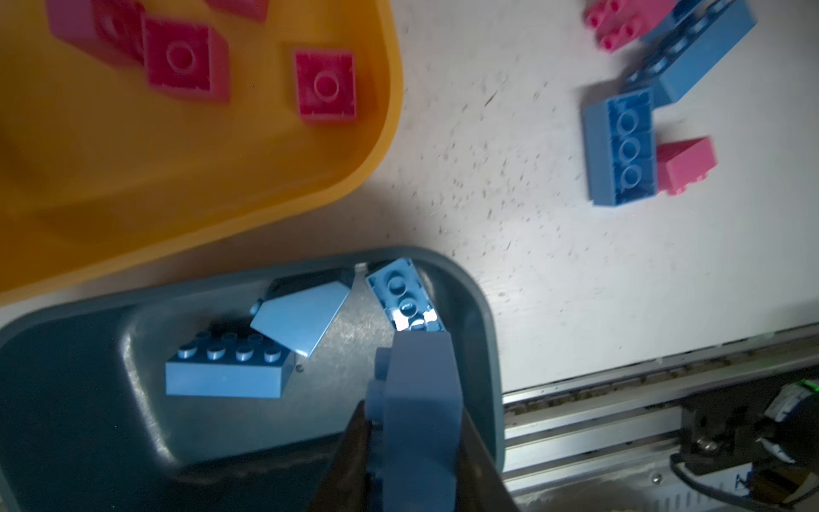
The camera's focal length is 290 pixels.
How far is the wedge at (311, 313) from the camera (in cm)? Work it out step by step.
True size ≈ 3.1 cm
Endpoints: (282, 295), (329, 325)
Size in the image = √((329 − 282)² + (325 − 295)²) = 56 px
Distance = focal length × true size / size in the image = 290 × 3.1 / 56 = 16.1 cm
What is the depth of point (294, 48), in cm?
17.0
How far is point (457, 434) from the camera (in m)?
0.070
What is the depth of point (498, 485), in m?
0.062
